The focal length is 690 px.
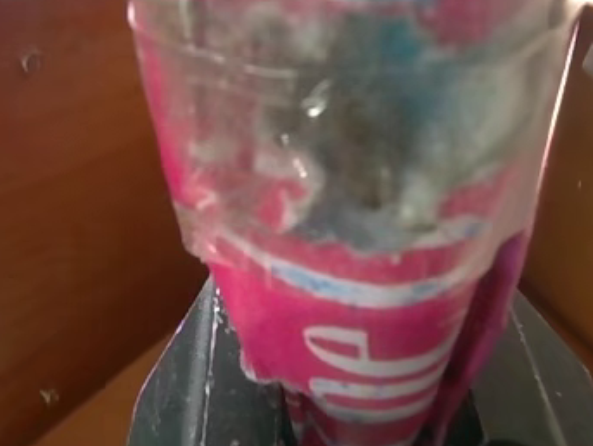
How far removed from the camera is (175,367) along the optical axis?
7.1 cm

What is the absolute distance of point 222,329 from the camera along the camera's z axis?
0.240 feet

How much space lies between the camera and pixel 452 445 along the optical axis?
67mm

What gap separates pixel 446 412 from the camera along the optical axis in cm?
6.7

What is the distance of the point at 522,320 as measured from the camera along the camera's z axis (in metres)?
0.076

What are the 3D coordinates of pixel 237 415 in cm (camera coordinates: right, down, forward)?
(-0.5, 1.8, 6.4)

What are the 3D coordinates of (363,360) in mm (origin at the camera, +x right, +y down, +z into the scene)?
(6, 12, 59)

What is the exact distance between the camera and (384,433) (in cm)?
6.3

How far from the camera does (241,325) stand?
0.063m

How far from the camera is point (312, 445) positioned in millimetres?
66

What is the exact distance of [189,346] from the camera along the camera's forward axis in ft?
0.238

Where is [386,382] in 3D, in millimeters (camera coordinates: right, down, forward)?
(8, 14, 60)
